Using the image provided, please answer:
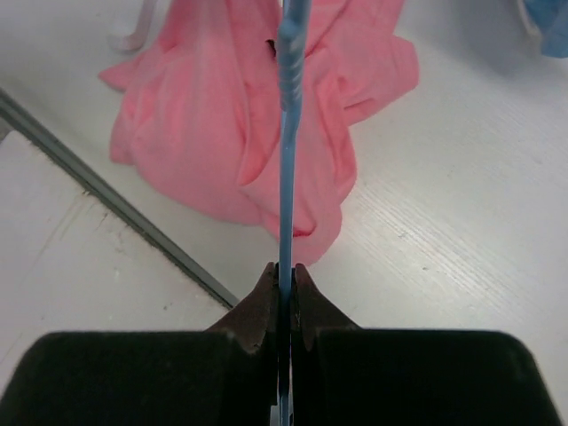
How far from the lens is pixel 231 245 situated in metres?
0.37

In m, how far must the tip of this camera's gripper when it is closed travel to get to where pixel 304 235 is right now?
0.18

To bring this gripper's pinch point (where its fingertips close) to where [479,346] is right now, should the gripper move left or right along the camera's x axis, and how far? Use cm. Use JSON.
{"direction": "right", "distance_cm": 2.0}

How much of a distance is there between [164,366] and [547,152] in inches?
15.90

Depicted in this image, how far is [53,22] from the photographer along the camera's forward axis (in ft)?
1.38

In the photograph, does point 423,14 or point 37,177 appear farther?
point 37,177

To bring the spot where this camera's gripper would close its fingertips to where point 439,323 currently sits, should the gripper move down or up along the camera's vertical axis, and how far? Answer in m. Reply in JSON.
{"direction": "down", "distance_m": 0.082}

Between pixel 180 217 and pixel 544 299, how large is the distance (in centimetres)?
37.3

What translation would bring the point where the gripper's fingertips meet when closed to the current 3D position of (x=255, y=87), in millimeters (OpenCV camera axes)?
(-28, -139, 168)

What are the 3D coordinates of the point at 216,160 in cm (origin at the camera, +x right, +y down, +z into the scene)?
(-7.0, -5.4, 34.0)

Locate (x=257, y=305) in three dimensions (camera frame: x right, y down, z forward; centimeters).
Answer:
(-0.8, 2.5, 9.5)

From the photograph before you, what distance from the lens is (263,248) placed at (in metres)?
0.37

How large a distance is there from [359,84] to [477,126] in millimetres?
123

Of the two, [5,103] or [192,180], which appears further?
[5,103]

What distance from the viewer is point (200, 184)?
13.82 inches

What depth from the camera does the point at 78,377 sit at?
3.1 cm

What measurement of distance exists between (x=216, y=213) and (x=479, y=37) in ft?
1.05

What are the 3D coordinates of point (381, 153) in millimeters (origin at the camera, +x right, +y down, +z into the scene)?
(95, -63, 355)

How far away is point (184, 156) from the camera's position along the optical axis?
0.34 m

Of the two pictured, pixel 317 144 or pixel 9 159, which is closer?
pixel 317 144

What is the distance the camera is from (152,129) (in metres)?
0.34

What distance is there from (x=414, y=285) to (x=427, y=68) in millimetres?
219

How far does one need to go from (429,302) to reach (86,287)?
0.37m

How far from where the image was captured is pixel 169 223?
0.39 meters

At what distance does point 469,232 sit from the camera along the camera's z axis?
339 mm

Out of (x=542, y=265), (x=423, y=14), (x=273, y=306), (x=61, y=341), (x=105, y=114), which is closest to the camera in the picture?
(x=61, y=341)

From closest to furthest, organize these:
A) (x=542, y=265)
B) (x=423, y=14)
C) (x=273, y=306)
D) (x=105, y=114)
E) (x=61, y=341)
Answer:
1. (x=61, y=341)
2. (x=273, y=306)
3. (x=542, y=265)
4. (x=423, y=14)
5. (x=105, y=114)
